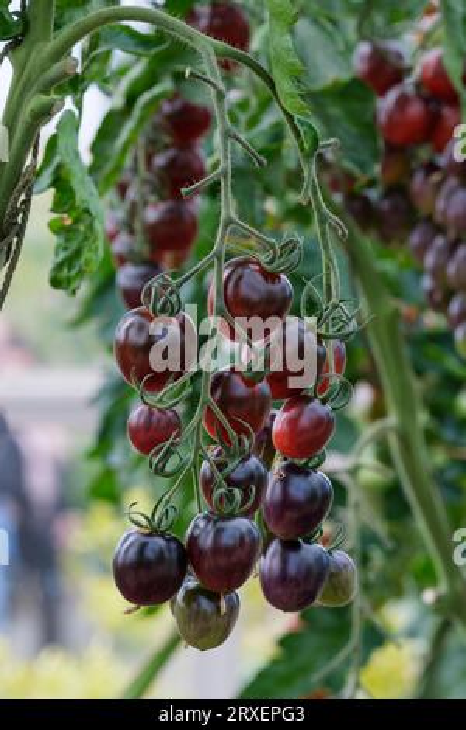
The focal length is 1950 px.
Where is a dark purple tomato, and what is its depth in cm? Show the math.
Position in the image: (222, 550)
Opposite edges: (216, 514), (230, 590)
Apparent size = sqrt((230 - 216)**2 + (590 - 514)**2) = 77 px
Physical size ~ 3.2 cm
Distance from the camera = focal length * physical size / apparent size = 1950 * 3.2 / 77 = 81.0 cm
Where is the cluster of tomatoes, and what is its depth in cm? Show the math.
Position in the image: (238, 476)
Opposite edges: (222, 640), (244, 258)
Apparent size = sqrt((244 - 222)**2 + (640 - 258)**2) = 383 px
Physical size ~ 16.1 cm
Distance from the camera = focal length * physical size / apparent size = 1950 * 16.1 / 383 = 82.0 cm
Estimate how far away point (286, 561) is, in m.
0.83
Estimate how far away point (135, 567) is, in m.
0.81
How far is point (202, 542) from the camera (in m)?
0.80
